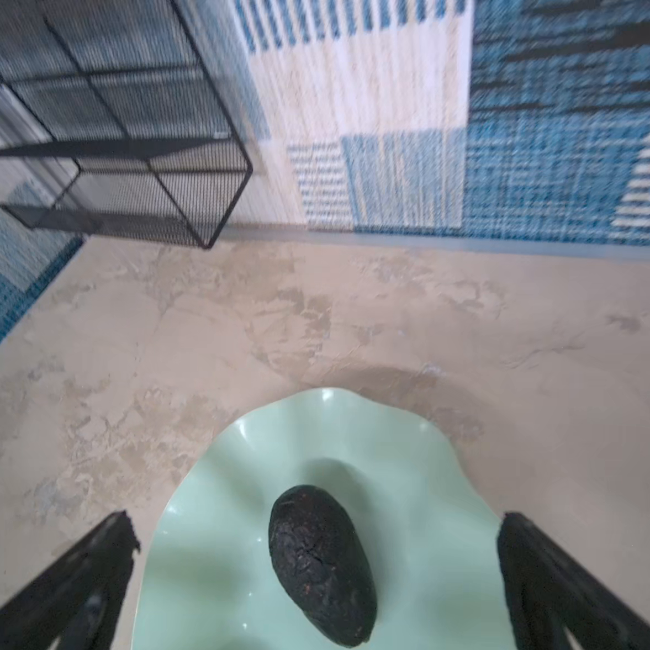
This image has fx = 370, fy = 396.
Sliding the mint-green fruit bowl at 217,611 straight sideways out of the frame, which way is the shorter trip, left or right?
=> Left.
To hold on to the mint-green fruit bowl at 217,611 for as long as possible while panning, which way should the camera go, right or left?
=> Left.
